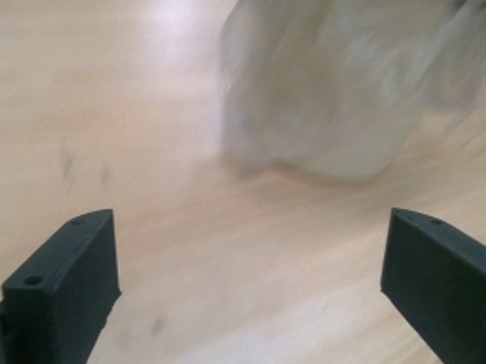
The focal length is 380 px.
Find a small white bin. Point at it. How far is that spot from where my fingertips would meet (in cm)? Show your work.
Where the fingertips would meet: pixel (246, 232), depth ≈ 11.2 cm
Small white bin: pixel (356, 150), depth ≈ 23.5 cm
Ahead = object depth - fingertip depth = 23.5 - 11.2 = 12.3 cm
Right of the fingertips ≈ 8.0 cm
Down from the fingertips ≈ -4.4 cm
Total distance = √(ahead² + right² + down²) = √(12.3² + 8.0² + (-4.4)²) = 15.3 cm
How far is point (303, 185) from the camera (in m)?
0.251
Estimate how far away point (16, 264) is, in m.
0.180
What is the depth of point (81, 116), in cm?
26.0
